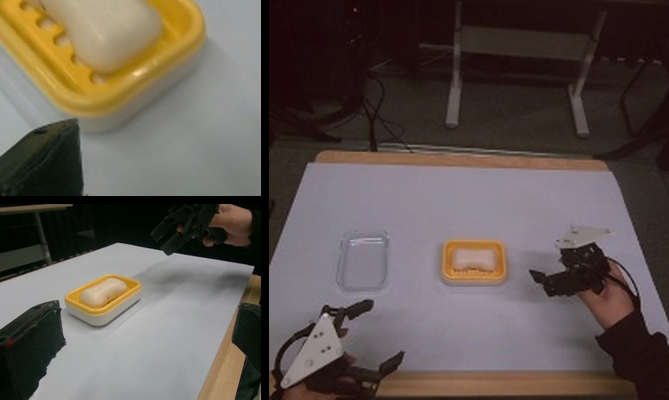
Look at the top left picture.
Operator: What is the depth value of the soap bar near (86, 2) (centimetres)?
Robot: approximately 19.7 cm
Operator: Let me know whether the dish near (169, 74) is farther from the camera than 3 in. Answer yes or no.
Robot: yes
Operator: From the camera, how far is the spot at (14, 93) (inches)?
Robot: approximately 8.7 in
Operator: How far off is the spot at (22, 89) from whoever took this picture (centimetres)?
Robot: approximately 22.1 cm
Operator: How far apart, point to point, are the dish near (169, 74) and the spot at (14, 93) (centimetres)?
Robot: approximately 9.1 cm
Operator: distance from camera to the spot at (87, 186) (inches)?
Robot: approximately 7.5 in
